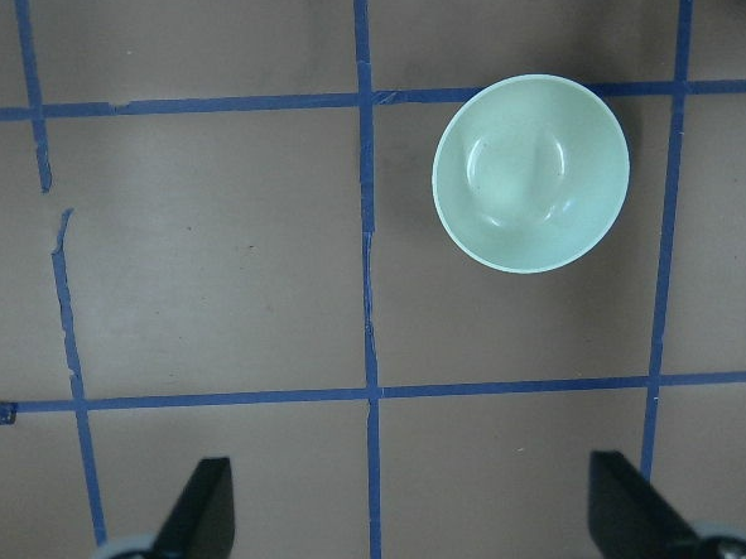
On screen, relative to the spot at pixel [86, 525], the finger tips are higher.
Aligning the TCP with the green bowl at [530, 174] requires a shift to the right.
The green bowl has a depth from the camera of 44.8 cm.
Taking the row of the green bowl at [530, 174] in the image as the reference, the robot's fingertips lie below it.
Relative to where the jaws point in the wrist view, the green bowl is 8.7 cm up.
